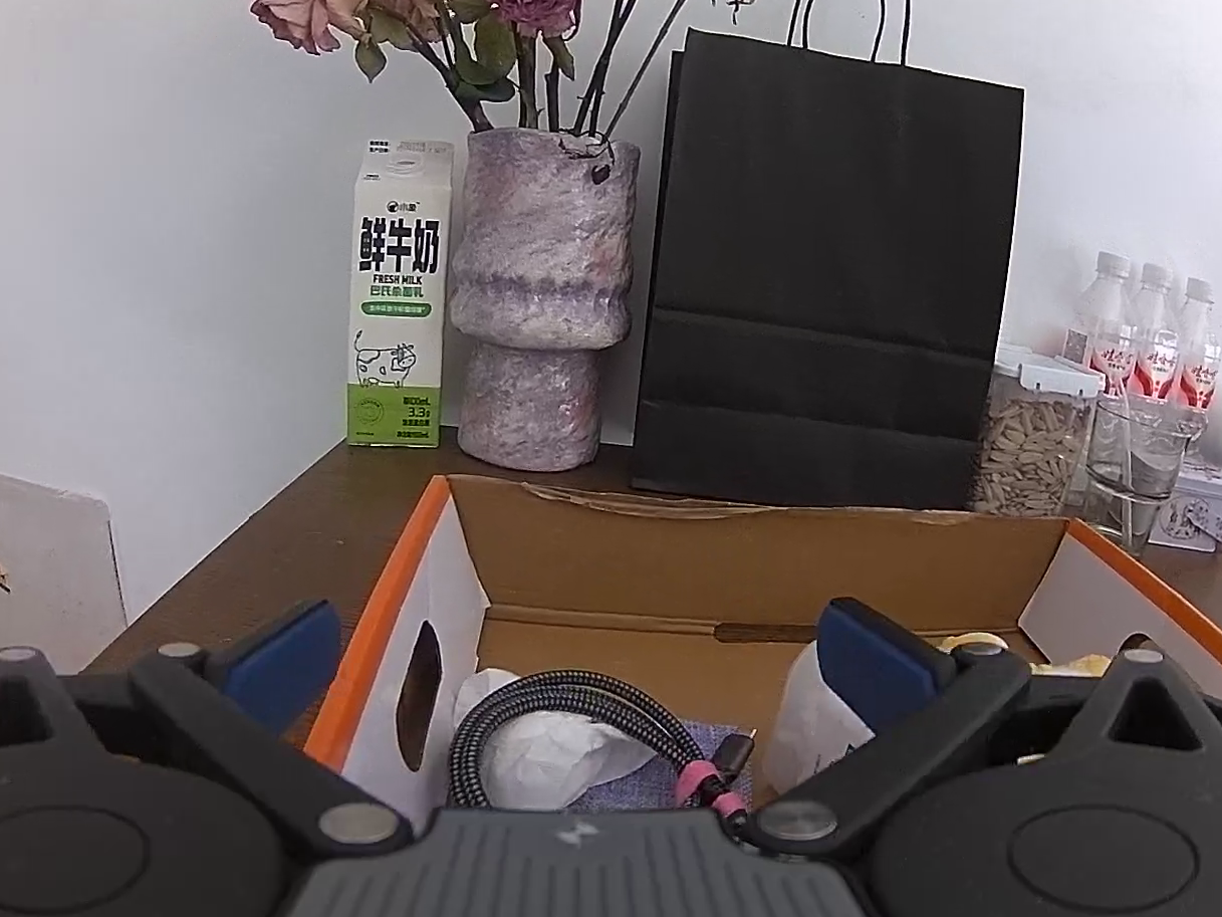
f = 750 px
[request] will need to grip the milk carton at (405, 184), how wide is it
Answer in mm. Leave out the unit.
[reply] 69
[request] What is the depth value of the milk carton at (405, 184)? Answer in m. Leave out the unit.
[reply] 0.517
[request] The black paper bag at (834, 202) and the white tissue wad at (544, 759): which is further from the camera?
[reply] black paper bag
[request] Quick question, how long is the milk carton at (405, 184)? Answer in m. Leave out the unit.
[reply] 0.234
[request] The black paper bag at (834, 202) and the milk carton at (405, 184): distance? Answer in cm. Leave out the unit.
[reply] 30.5
